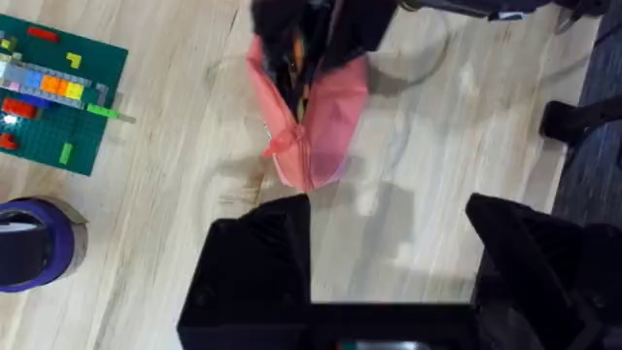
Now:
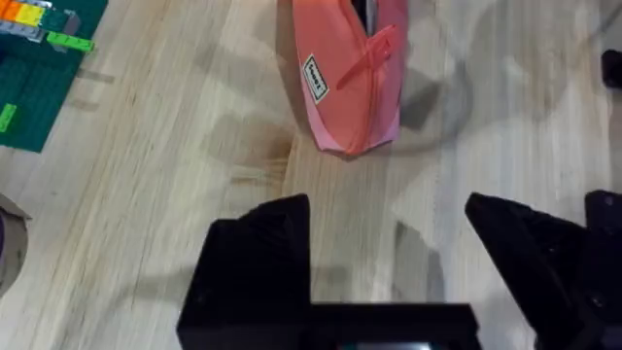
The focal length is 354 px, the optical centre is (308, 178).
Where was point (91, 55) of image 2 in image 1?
[118, 102]
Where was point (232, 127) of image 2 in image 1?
[220, 162]
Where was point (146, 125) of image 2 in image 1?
[159, 158]
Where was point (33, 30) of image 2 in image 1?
[77, 103]
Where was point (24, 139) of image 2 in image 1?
[78, 166]
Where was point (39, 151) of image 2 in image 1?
[89, 175]
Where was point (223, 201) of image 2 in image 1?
[212, 217]
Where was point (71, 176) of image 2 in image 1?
[111, 194]
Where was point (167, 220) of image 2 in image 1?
[174, 228]
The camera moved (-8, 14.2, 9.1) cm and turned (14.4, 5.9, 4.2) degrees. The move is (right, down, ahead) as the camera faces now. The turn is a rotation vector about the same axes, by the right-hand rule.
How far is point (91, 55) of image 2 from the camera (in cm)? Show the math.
Same point in image 1: (118, 102)
Lens distortion: small
With the camera's turn undone = (118, 102) rotated by (-14.4, -5.9, -4.2) degrees = (70, 206)
Shift in y = 206 - 55 = 151 px
Pixels from centre = 206 - 178 = 28 px
Depth = (focal length · move down - pixels from centre · move ahead) / shift = (354 · 14.2 - 28 · 9.1) / 151 = (5026.8 - 254.8) / 151 = 4772 / 151 = 31.6 cm
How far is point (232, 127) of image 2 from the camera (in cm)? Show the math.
Same point in image 1: (220, 162)
Lens distortion: small
With the camera's turn undone = (220, 162) rotated by (-14.4, -5.9, -4.2) degrees = (180, 261)
Shift in y = 261 - 127 = 134 px
Pixels from centre = 261 - 178 = 83 px
Depth = (focal length · move down - pixels from centre · move ahead) / shift = (354 · 14.2 - 83 · 9.1) / 134 = (5026.8 - 755.3) / 134 = 4271.5 / 134 = 31.9 cm
